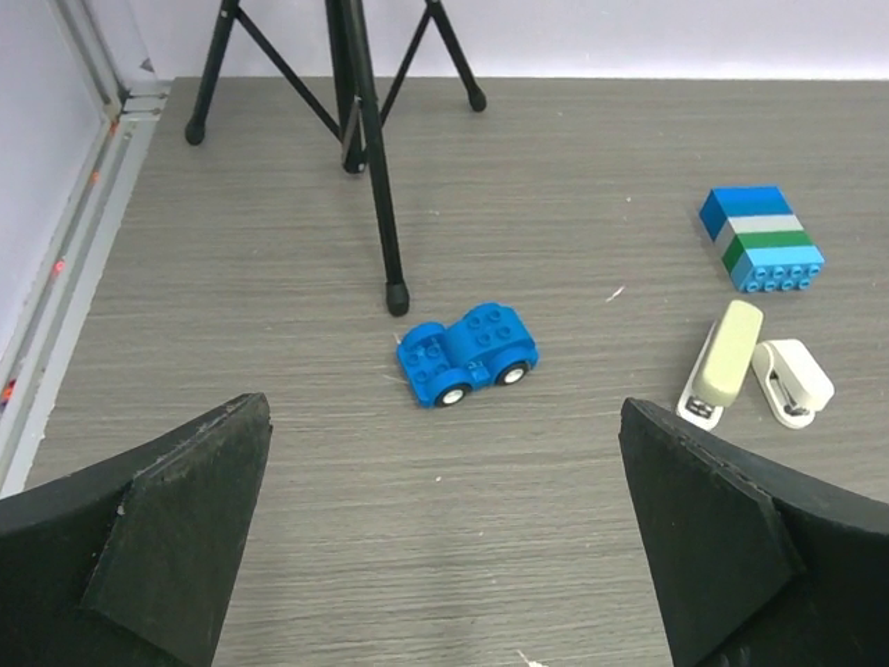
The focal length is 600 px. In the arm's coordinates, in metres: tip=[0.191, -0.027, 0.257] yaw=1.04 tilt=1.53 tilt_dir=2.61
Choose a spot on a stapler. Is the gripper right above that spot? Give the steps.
Stapler: at (718, 364)
Spot straight below the gripper: (428, 627)
Gap right in the picture ~ 0.192 m
Gap up in the picture ~ 0.152 m
Picture right, in the arm's axes = (cos(yaw), sin(yaw)) = (cos(1.04), sin(1.04)) = (0.506, 0.862)
Picture up, in the arm's axes = (-sin(yaw), cos(yaw)) = (-0.862, 0.506)
Move = gap right * picture right + gap up * picture up = 0.192 * (0.506, 0.862) + 0.152 * (-0.862, 0.506) = (-0.034, 0.242) m
Goal = tip + move = (0.191, -0.027) + (-0.034, 0.242) = (0.157, 0.215) m
Length of the move = sqrt((-0.034)**2 + 0.242**2) = 0.244 m
Lined up (within 0.02 m)? 0.244 >= 0.02, so no
